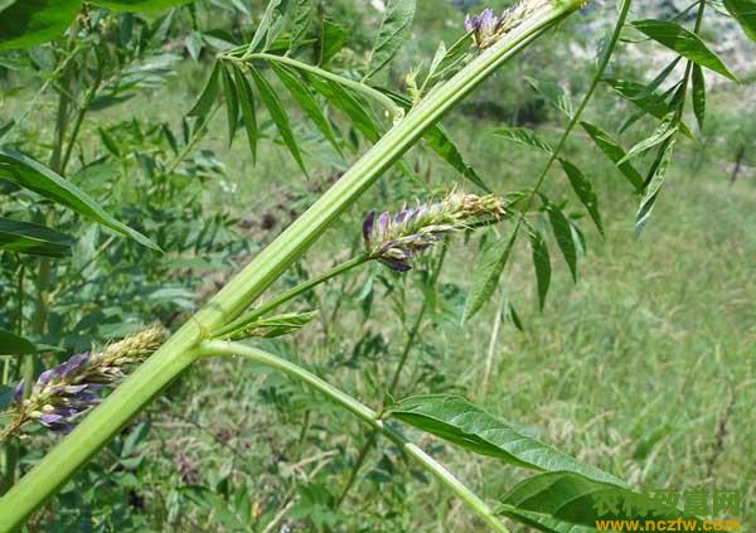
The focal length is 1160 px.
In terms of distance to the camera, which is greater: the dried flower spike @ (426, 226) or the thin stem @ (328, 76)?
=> The thin stem.
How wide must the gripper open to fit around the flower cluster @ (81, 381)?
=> 1.3 centimeters.
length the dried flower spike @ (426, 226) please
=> 3.8 centimeters.
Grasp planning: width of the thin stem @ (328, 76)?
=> 0.2 centimeters.
